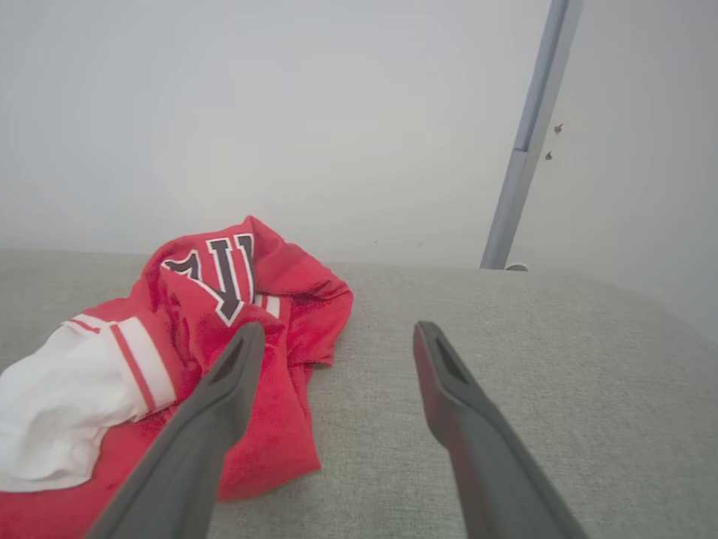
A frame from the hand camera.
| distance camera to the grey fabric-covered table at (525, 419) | 231 millimetres |
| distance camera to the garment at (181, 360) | 180 millimetres |
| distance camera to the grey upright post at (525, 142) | 544 millimetres |
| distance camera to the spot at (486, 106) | 505 millimetres |
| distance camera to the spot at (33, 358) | 158 millimetres |
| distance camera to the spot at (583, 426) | 232 millimetres |
